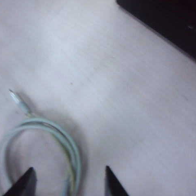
Measured from the fingertips, the coil at (38, 151) is 8.3 centimetres away.
